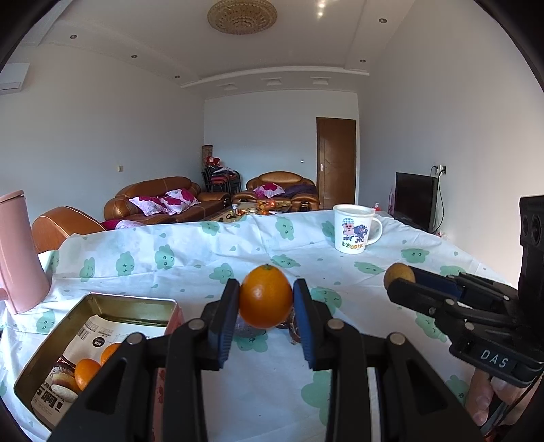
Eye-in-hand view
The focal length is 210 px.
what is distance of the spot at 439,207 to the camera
Roughly 121 centimeters.
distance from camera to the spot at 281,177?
Depth: 402 centimeters.
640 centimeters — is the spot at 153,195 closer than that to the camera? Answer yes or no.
yes
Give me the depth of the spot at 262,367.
The spot at 262,367 sits about 18 centimeters away.
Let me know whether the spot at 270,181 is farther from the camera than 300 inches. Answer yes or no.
no
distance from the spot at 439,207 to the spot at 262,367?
It comes to 175 centimeters.
